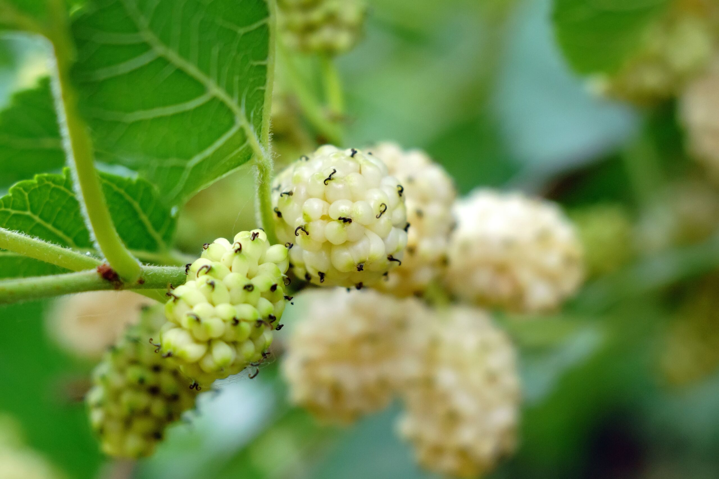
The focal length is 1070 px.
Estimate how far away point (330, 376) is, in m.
0.15
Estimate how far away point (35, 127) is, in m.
0.14
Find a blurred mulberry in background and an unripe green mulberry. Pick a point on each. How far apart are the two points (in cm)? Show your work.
Blurred mulberry in background: pixel (353, 352), depth ~ 15.3 cm
Unripe green mulberry: pixel (226, 307), depth ~ 9.8 cm
Gap across the image ~ 1.5 cm
Depth gap = 15.3 - 9.8 = 5.5 cm
Distance = sqrt(gap across the image**2 + depth gap**2) = sqrt(1.5**2 + 5.5**2) = 5.7 cm
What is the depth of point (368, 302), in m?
0.15
